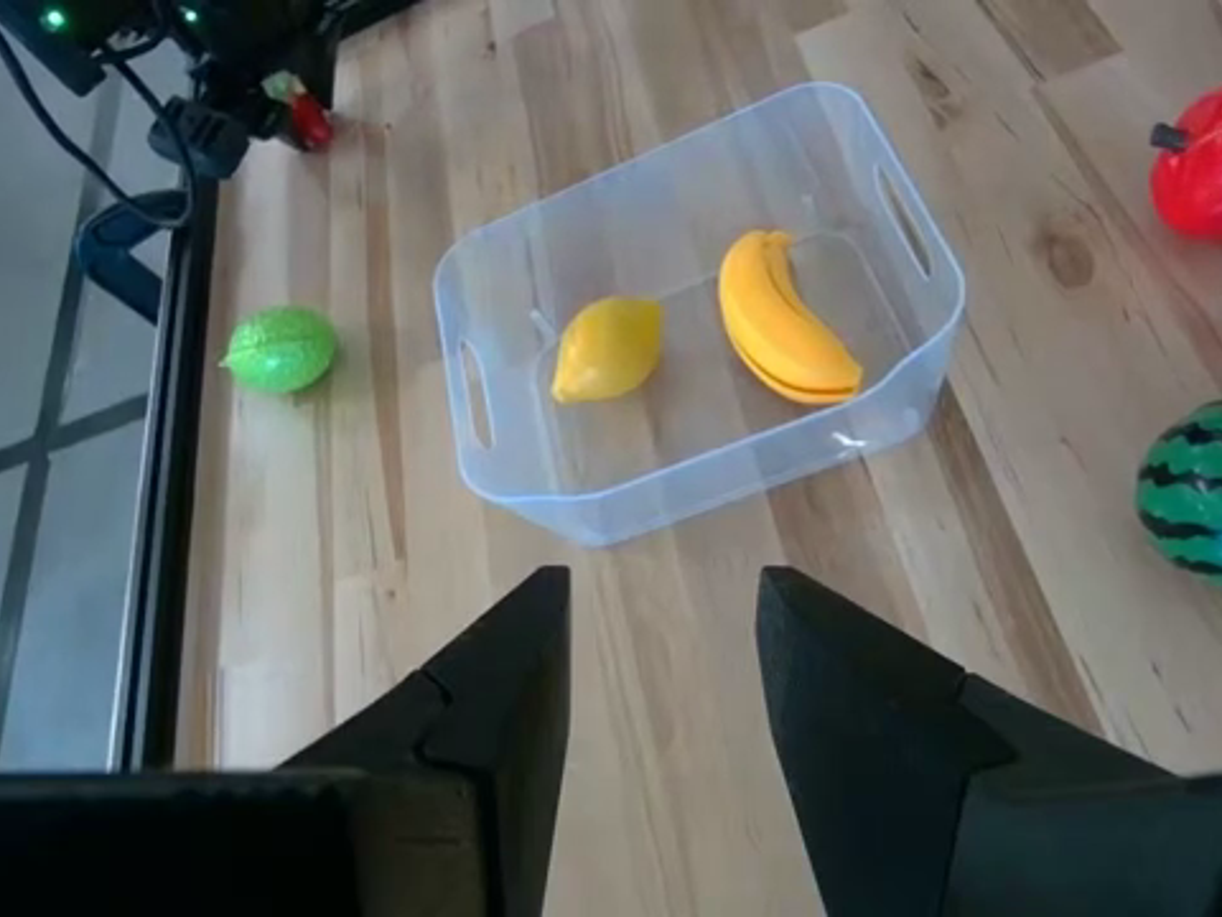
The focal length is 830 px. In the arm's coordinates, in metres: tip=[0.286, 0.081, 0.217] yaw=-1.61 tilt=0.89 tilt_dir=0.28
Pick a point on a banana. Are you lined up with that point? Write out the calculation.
Banana: at (782, 317)
Where the gripper would land if it went straight down: (863, 787)
Gap right in the image ≈ -0.002 m
Gap up in the image ≈ 0.178 m
Image right, in the arm's axes = (cos(yaw), sin(yaw)) = (cos(-1.61), sin(-1.61)) = (-0.039, -0.999)
Image up, in the arm's axes = (-sin(yaw), cos(yaw)) = (0.999, -0.039)
Move = gap right × image right + gap up × image up = -0.002 × (-0.039, -0.999) + 0.178 × (0.999, -0.039) = (0.178, -0.005) m
New position = tip + move = (0.286, 0.081) + (0.178, -0.005) = (0.464, 0.076) m
Distance to move = √(0.178² + (-0.005)²) = 0.178 m
Lined up (within 0.02 m)? 0.178 ≥ 0.02, so no
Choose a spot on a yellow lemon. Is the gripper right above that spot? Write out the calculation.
Yellow lemon: at (607, 350)
Where the gripper would land if it went straight down: (863, 787)
Gap right in the image ≈ -0.082 m
Gap up in the image ≈ 0.187 m
Image right, in the arm's axes = (cos(yaw), sin(yaw)) = (cos(-1.61), sin(-1.61)) = (-0.039, -0.999)
Image up, in the arm's axes = (-sin(yaw), cos(yaw)) = (0.999, -0.039)
Move = gap right × image right + gap up × image up = -0.082 × (-0.039, -0.999) + 0.187 × (0.999, -0.039) = (0.190, 0.075) m
New position = tip + move = (0.286, 0.081) + (0.190, 0.075) = (0.476, 0.156) m
Distance to move = √(0.190² + 0.075²) = 0.204 m
Lined up (within 0.02 m)? 0.204 ≥ 0.02, so no
